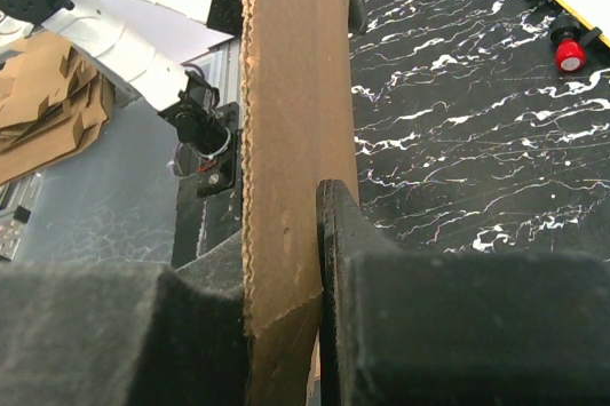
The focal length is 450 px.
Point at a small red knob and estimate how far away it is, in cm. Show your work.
Pixel: (571, 54)
Edges: (570, 39), (570, 71)
Span in pixels = 71 - 39 = 32 px
Physical span: about 4.3 cm
Distance from the camera = focal length * physical span / span in pixels = 450 * 4.3 / 32 = 60.5 cm
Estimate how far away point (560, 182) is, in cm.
52.8
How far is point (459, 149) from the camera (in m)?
0.61
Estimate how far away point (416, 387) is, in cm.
3.5
